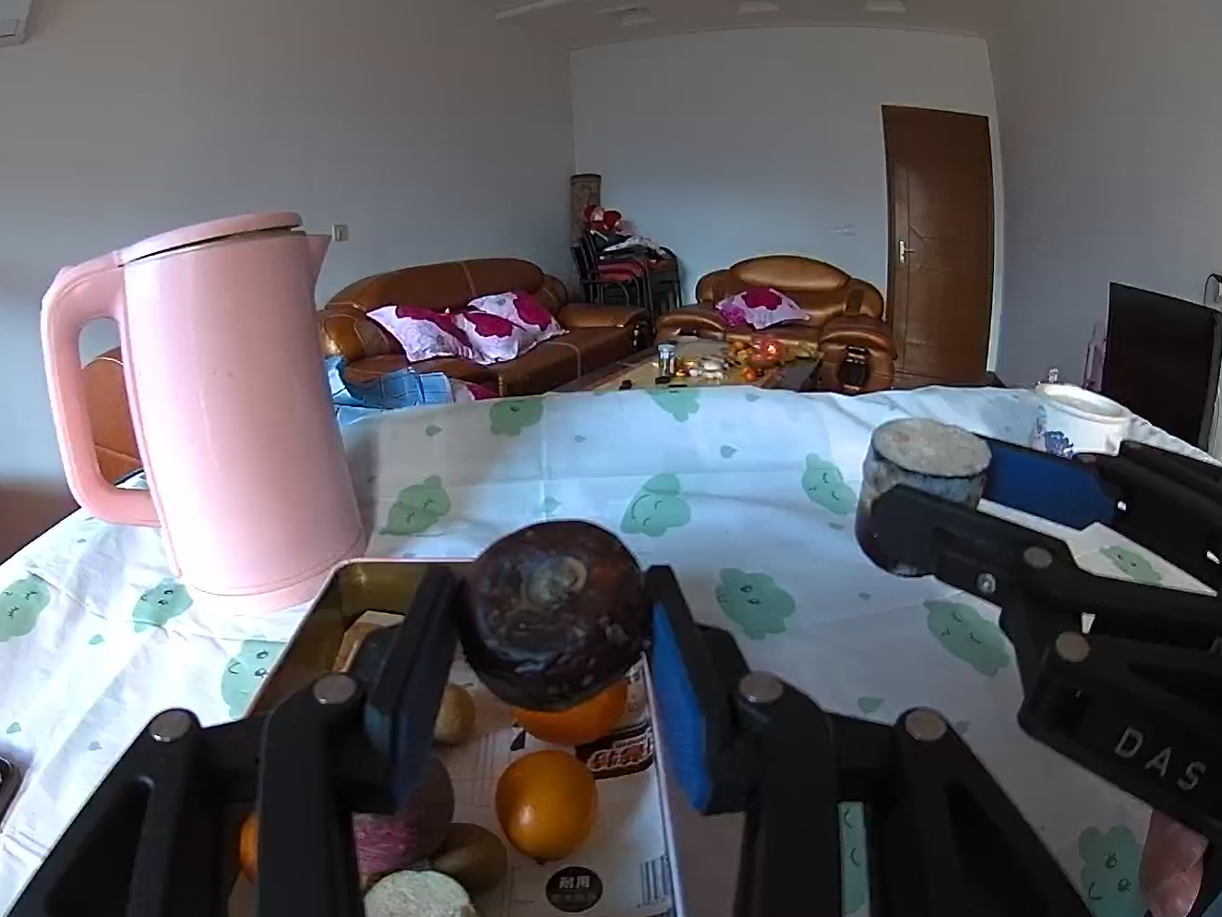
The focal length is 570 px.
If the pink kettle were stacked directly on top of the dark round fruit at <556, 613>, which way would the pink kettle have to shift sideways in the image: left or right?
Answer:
Right
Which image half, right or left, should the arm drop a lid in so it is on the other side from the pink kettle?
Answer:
Right
